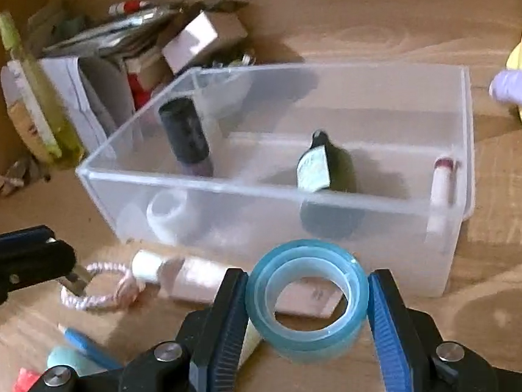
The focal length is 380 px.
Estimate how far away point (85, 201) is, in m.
0.350
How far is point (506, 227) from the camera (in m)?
0.230
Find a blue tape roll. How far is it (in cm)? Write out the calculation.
Position in the image: (296, 261)
Edge pixels: (252, 271), (361, 326)
Apparent size = √((361 - 252)² + (326 - 271)²) = 122 px
Actual size ≈ 3.9 cm
Distance = focal length × actual size / apparent size = 380 × 3.9 / 122 = 12.1 cm
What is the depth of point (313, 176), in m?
0.238
